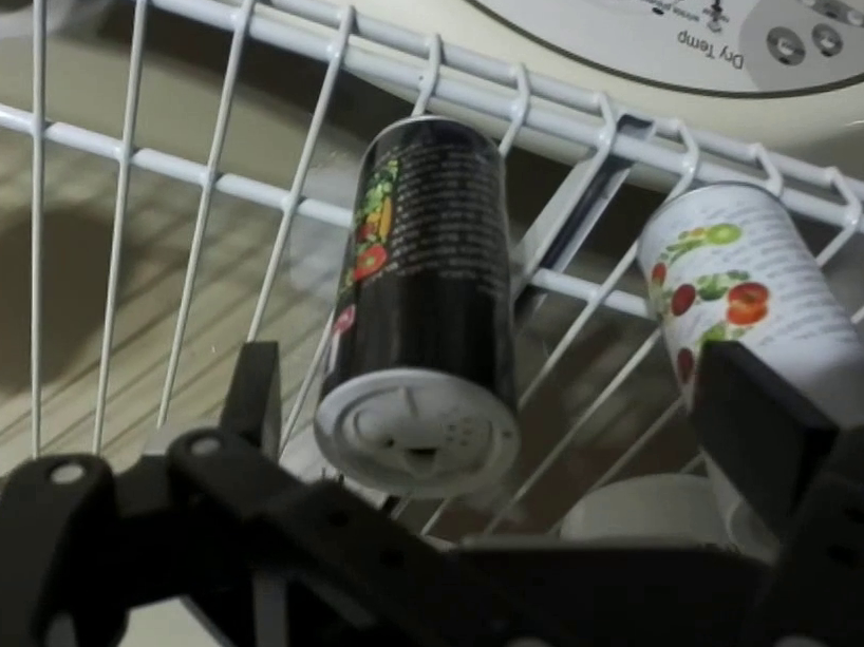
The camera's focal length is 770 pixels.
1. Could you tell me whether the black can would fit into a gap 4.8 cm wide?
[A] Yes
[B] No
[A] Yes
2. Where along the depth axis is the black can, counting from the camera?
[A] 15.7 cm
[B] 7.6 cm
[A] 15.7 cm
